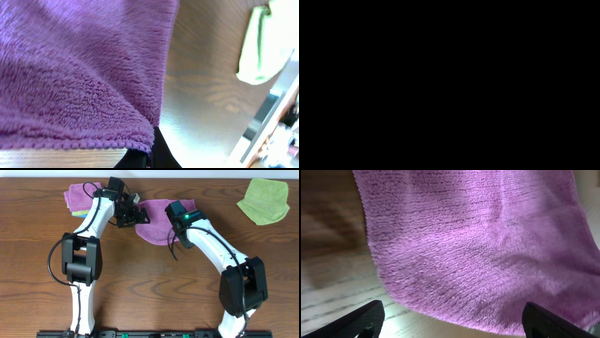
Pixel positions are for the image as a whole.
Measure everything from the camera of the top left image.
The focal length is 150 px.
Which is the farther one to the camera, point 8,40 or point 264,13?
point 264,13

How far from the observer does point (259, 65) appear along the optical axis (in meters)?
0.36

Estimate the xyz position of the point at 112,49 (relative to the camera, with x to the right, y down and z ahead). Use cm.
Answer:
(-3.7, -3.5, 15.6)

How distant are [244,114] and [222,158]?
18.6 centimetres

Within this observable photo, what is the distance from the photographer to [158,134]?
8.2 centimetres

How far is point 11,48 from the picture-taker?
0.11 metres

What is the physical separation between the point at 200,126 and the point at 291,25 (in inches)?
13.47

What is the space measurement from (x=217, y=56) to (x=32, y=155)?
31.6 cm

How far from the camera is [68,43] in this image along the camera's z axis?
13.8cm

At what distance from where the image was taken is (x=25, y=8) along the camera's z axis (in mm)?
115

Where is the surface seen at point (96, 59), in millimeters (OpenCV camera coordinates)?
(-52, -24, 151)

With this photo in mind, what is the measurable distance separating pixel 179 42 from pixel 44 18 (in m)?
0.17

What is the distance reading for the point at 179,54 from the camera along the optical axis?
232mm

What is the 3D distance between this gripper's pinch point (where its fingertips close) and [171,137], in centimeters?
23.2

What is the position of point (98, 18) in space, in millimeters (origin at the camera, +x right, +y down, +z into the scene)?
(-48, -63, 146)

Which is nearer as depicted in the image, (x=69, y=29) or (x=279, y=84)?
(x=69, y=29)

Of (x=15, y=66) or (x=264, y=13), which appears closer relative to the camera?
(x=15, y=66)

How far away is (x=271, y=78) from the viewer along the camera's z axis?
0.51 metres

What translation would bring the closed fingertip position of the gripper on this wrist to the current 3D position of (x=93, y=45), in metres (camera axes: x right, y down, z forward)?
(-0.054, -0.073, 0.054)

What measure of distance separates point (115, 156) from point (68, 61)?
171 mm

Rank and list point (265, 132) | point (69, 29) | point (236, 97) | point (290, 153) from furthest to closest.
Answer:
point (290, 153) > point (265, 132) > point (236, 97) > point (69, 29)

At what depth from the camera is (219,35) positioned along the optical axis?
0.27 meters

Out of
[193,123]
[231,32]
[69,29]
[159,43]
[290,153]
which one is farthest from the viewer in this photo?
[290,153]

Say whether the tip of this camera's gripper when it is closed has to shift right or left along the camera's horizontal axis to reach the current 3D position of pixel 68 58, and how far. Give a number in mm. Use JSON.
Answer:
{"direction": "left", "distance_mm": 71}

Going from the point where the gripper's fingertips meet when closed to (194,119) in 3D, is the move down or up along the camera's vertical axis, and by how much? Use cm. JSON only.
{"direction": "down", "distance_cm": 4.5}

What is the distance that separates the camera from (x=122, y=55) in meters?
0.16

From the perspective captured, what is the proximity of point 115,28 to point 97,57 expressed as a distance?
3.5 centimetres
